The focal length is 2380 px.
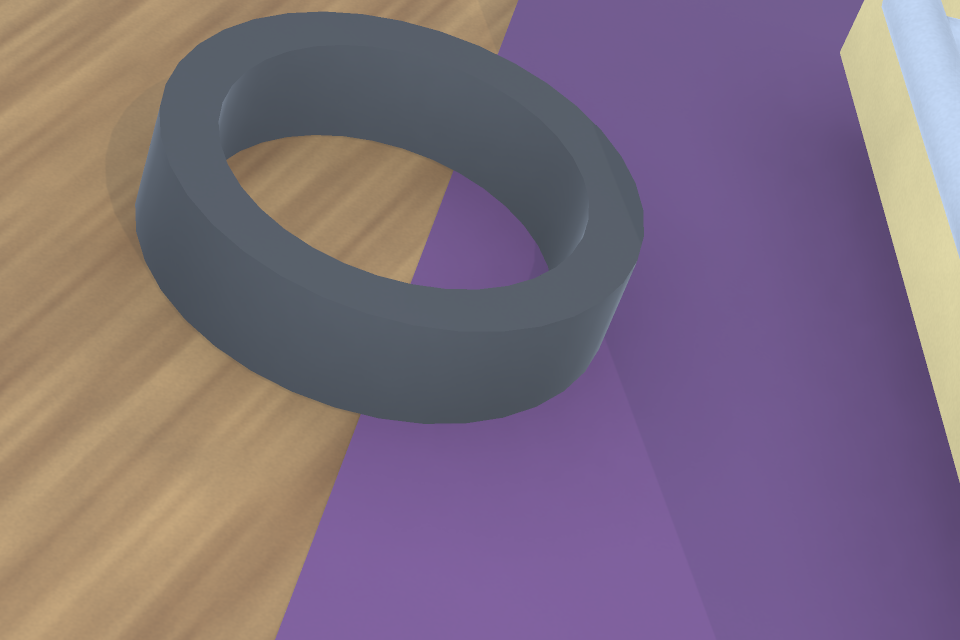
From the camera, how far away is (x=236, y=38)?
48.6 centimetres

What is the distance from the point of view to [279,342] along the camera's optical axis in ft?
1.451

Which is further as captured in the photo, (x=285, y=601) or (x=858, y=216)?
(x=858, y=216)

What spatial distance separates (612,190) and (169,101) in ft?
0.300

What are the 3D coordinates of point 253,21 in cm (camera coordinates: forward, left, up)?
(49.3, 4.7, 6.2)

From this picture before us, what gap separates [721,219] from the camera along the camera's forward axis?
53.1 cm

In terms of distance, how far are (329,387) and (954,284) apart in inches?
5.08

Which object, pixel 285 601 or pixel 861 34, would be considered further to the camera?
pixel 861 34

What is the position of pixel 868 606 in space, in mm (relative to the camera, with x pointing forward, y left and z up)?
(449, -73, -54)

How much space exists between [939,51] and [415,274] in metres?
0.118

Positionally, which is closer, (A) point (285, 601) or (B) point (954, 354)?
(A) point (285, 601)

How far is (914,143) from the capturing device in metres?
0.512

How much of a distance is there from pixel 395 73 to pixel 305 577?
0.133 meters

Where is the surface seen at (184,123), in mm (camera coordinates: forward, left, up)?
(460, 57, 38)

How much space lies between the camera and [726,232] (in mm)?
528

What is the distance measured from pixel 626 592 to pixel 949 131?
3.98 inches

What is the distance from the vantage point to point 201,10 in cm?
53.5

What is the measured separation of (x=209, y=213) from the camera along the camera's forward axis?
0.441 m

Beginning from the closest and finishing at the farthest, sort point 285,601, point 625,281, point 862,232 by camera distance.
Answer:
1. point 285,601
2. point 625,281
3. point 862,232

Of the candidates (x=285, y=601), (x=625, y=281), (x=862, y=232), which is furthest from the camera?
(x=862, y=232)

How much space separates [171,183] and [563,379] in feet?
0.279

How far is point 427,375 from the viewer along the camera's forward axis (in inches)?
17.44

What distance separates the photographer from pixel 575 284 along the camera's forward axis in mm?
457
